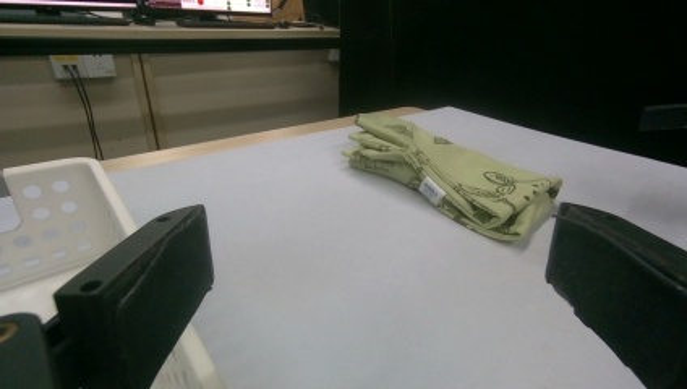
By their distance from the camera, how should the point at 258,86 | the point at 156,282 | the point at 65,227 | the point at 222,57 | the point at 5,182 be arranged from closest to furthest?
1. the point at 156,282
2. the point at 5,182
3. the point at 65,227
4. the point at 222,57
5. the point at 258,86

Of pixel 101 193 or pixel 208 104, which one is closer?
pixel 101 193

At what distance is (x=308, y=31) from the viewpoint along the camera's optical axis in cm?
145.4

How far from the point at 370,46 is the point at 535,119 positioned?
0.692 metres

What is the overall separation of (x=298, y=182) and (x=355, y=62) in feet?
3.743

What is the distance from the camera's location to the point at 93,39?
1.144 m

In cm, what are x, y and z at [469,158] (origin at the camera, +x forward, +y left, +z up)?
(40.1, -14.3, 4.2)

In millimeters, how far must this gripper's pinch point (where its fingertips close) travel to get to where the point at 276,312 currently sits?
139

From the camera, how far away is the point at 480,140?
1.779 feet

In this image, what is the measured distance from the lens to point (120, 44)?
1183 millimetres

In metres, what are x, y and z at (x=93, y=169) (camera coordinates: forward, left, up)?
(0.218, 0.156, 0.016)

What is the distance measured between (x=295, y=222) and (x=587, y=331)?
22.8cm

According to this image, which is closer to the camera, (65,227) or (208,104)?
(65,227)

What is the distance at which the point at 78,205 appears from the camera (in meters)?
0.231

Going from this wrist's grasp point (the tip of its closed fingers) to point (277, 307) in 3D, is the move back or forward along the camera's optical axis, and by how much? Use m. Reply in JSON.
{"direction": "forward", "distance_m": 0.113}

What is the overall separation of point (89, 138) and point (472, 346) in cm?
149.5

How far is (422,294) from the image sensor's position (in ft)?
0.802

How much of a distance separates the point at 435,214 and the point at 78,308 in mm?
313

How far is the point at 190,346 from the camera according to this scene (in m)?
0.106

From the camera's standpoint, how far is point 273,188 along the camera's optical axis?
1.203ft

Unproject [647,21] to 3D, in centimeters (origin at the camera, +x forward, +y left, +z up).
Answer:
(66.9, -58.0, 33.1)

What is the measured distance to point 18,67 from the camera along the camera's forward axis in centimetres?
108.7

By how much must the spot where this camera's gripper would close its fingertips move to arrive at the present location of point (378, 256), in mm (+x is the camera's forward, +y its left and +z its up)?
(164, -18, -41)

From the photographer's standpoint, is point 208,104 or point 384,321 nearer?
point 384,321

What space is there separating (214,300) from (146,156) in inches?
13.22

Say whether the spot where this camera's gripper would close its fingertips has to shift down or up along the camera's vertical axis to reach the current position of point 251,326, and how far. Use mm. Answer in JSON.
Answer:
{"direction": "down", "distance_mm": 72}

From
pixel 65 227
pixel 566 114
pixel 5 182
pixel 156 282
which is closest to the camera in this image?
pixel 156 282
